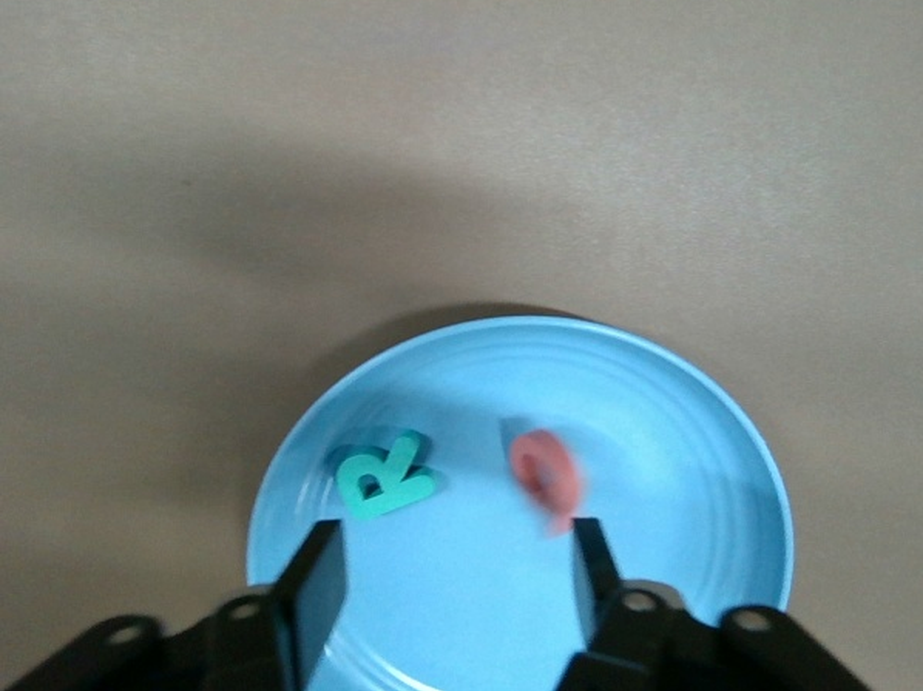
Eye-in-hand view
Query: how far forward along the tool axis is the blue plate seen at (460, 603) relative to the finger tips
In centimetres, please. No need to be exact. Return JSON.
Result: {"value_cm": 7}
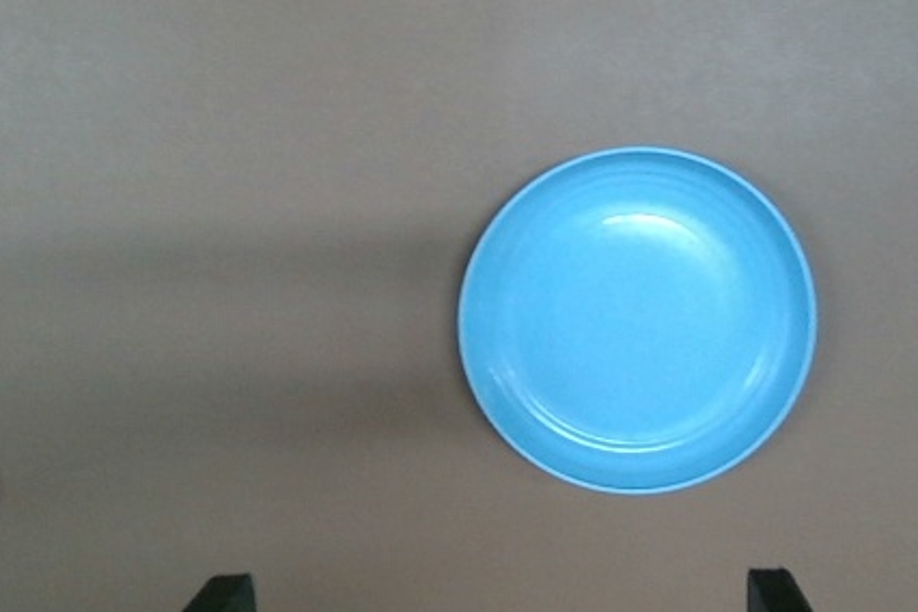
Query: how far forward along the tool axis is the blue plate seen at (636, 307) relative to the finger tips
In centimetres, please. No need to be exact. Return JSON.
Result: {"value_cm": 32}
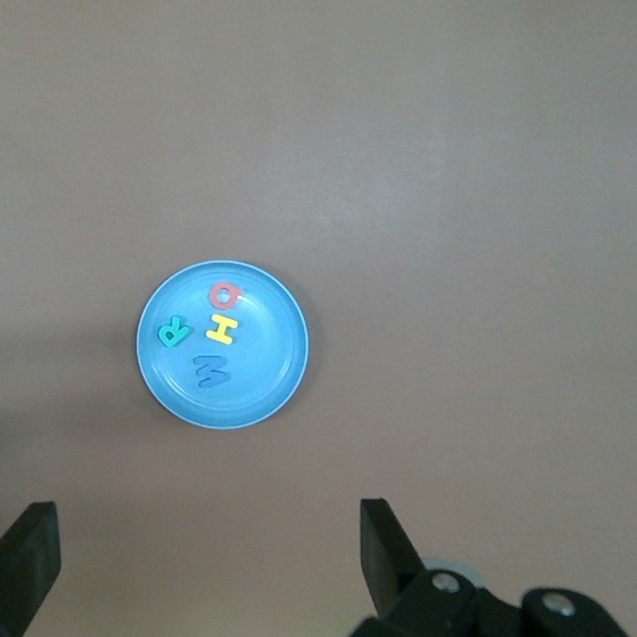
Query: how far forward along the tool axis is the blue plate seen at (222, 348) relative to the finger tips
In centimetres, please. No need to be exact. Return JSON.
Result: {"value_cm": 45}
